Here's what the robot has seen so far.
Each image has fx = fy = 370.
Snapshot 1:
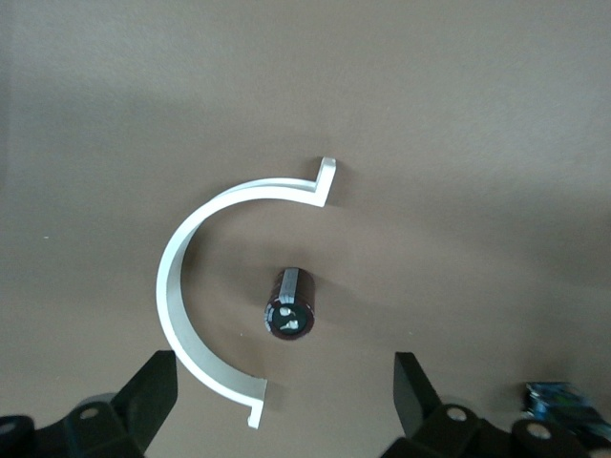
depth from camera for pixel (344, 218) roughly 9.7 inches
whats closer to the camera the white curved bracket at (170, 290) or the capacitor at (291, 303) the capacitor
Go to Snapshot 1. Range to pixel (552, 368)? roughly 10.7 inches
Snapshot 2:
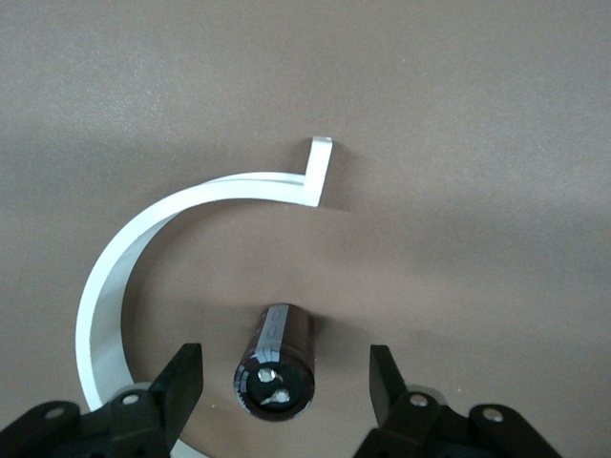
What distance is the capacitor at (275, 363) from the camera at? roughly 5.1 inches
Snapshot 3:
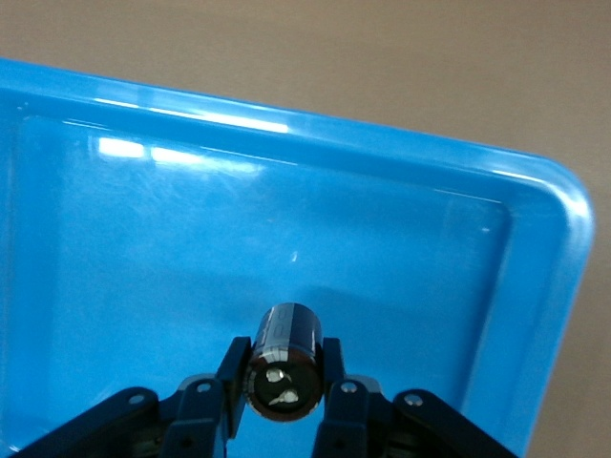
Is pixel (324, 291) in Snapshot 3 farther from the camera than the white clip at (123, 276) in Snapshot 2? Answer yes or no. yes
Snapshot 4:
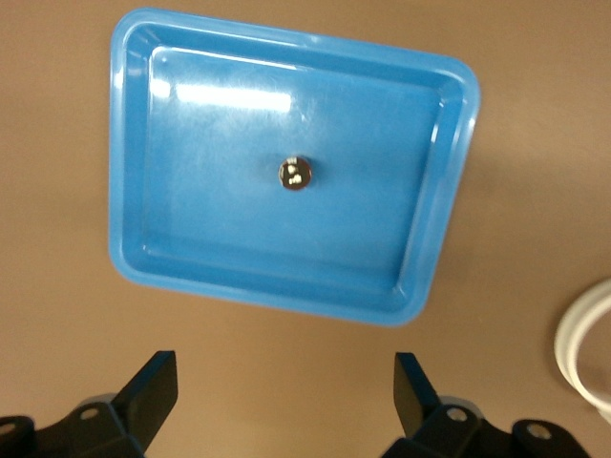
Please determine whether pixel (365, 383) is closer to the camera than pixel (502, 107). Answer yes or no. no
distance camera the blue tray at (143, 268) roughly 15.4 inches
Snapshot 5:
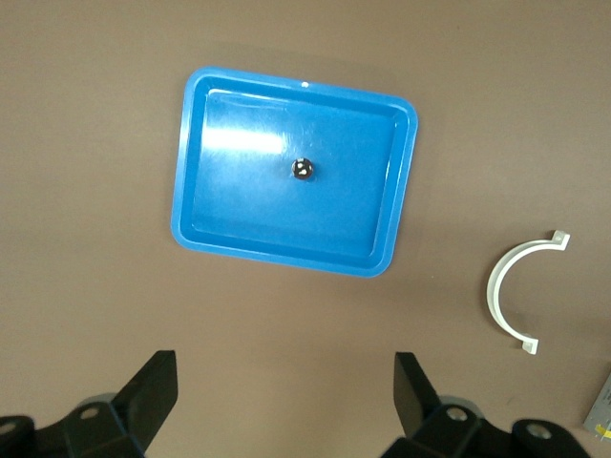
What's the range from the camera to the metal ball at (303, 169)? roughly 20.2 inches
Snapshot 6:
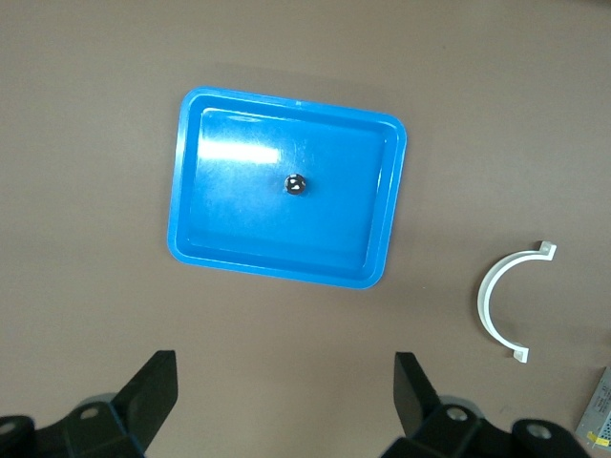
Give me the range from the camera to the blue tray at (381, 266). roughly 22.3 inches
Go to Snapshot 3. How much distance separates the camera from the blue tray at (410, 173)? roughly 7.5 inches
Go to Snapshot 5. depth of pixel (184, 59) roughly 21.1 inches
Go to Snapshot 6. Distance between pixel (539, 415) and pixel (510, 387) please roughly 3.0 inches
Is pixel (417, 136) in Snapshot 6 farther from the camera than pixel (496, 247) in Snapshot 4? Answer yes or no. yes
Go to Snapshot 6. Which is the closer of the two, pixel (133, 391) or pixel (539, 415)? pixel (133, 391)
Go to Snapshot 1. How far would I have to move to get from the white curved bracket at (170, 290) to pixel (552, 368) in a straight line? roughly 11.0 inches
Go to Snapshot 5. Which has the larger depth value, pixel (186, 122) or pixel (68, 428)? pixel (186, 122)
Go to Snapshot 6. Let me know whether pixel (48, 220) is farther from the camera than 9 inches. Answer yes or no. yes
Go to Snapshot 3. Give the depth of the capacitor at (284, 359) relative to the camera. roughly 5.2 inches
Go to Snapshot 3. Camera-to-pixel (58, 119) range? roughly 8.0 inches
